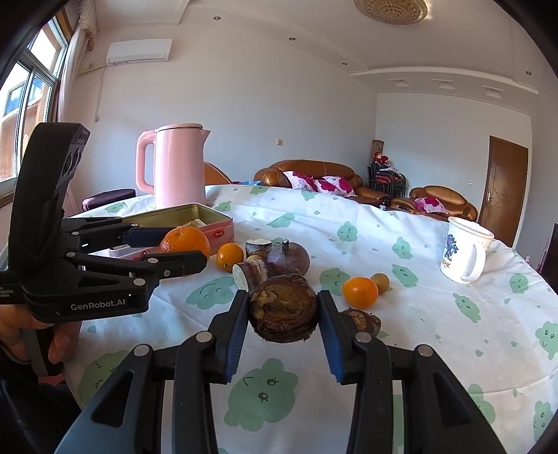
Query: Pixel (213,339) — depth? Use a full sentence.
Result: Looking through the camera, pixel (213,339) is about 74 mm away.
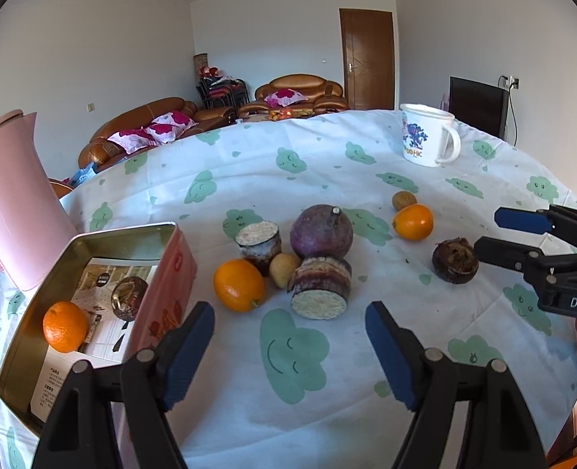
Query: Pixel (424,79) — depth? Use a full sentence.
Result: Looking through the camera, pixel (424,79) is about 2480 mm away.
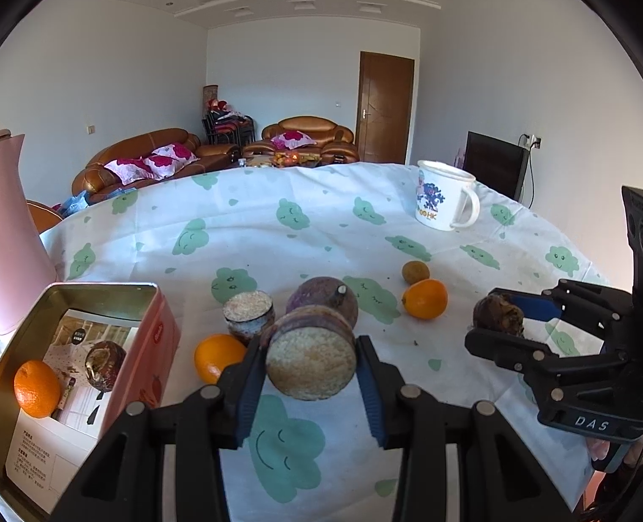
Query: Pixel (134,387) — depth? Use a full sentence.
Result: Looking through the camera, pixel (134,387) is about 103 mm away.
